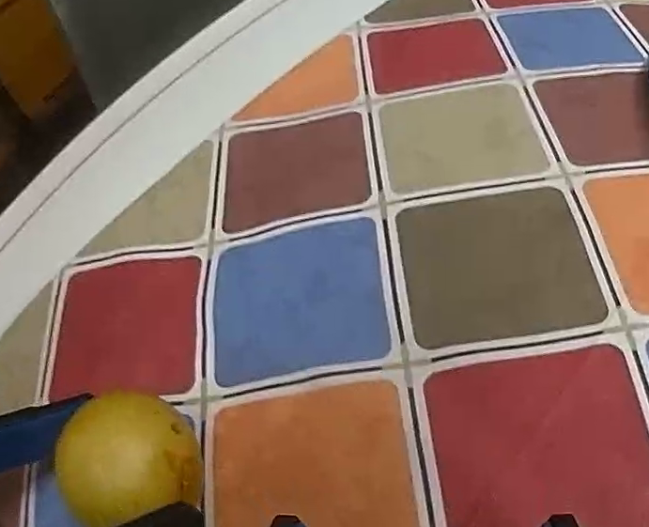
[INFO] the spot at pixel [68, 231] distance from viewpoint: 29.9cm
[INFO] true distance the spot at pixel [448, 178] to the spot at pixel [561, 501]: 13.8cm
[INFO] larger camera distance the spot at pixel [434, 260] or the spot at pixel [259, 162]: the spot at pixel [259, 162]
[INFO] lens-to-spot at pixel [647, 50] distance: 26.4cm
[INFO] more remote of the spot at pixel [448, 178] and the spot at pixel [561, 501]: the spot at pixel [448, 178]
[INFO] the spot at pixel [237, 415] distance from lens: 19.7cm
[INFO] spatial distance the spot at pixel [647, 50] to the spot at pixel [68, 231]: 32.5cm
